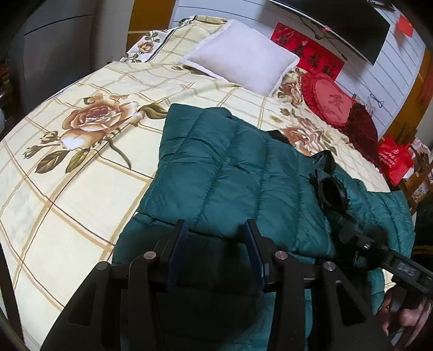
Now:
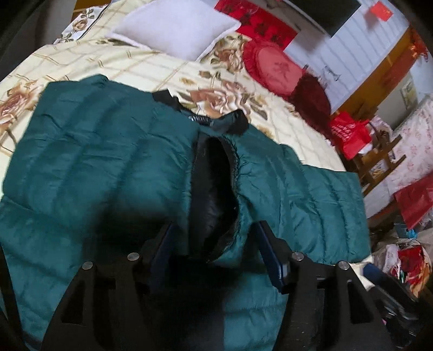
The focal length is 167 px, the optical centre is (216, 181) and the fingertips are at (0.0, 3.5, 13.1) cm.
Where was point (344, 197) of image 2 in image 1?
[395, 211]
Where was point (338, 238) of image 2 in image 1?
[394, 242]
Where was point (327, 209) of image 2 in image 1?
[385, 222]
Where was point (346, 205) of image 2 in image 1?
[397, 217]
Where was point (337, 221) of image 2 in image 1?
[392, 230]
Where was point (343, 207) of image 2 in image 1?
[394, 219]
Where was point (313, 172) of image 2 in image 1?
[373, 196]
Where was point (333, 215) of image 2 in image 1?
[388, 226]
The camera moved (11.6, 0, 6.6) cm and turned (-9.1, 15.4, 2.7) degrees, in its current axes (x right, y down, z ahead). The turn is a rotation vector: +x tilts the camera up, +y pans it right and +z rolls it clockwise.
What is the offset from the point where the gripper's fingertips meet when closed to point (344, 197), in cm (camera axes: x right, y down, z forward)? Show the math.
Same point in image 1: (395, 211)
Lens distortion: too large to triangulate
Depth by eye ≈ 20.9 cm
Right of the camera ≈ 20.7 cm
Down from the camera ≈ 2.7 cm
From the fingertips = (right, down, depth) - fingertips = (20.7, 2.7, 20.9) - (0.0, 3.5, 13.1) = (20.7, -0.8, 7.8) cm
Between the fingers? no
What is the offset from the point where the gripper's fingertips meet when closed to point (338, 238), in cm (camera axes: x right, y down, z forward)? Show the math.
Same point in image 1: (394, 242)
Lens distortion: too large to triangulate
Depth by eye ≈ 16.7 cm
Right of the camera ≈ 16.0 cm
Down from the camera ≈ 7.6 cm
From the fingertips = (right, down, depth) - fingertips = (16.0, 7.6, 16.7) - (0.0, 3.5, 13.1) = (16.0, 4.1, 3.6) cm
Between the fingers? no
